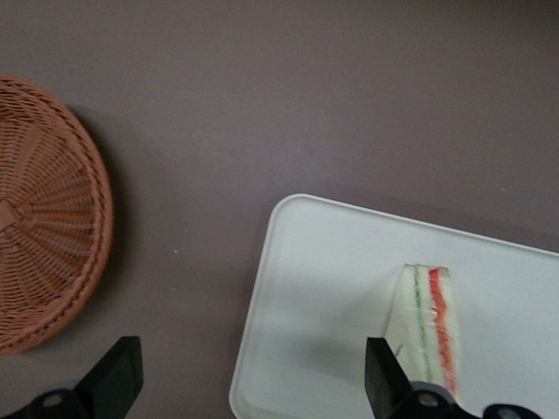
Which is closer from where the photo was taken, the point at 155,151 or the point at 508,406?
the point at 508,406

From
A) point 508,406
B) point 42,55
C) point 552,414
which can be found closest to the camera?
point 508,406

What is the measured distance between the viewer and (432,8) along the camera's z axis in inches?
16.34

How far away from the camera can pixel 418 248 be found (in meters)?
0.411

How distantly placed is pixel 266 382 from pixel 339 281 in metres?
0.140

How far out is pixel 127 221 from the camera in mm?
432

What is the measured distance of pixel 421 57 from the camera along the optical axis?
415mm

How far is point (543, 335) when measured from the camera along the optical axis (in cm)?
40.0

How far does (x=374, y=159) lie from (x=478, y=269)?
0.539 feet

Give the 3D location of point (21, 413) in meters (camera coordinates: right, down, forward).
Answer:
(-0.071, 0.056, 0.104)

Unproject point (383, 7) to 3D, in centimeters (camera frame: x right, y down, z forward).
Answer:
(11.4, -22.1, 41.9)

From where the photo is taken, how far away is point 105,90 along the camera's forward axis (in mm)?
437

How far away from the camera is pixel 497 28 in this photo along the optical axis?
0.410 meters

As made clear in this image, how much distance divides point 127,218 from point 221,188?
0.111m

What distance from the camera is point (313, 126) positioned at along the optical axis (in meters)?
0.422

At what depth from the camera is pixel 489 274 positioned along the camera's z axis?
1.331ft

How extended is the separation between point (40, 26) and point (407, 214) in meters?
0.467

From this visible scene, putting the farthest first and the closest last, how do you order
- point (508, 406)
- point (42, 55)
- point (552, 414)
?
point (42, 55)
point (552, 414)
point (508, 406)

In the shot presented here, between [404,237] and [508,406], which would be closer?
[508,406]

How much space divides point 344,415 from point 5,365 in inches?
15.49

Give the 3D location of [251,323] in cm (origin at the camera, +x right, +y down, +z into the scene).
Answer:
(-3.1, 12.7, 42.0)

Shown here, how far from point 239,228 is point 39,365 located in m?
0.282
